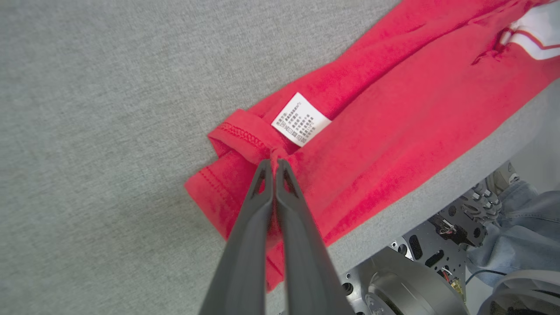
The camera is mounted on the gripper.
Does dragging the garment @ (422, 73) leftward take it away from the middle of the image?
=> No
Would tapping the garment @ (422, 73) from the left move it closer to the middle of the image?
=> No
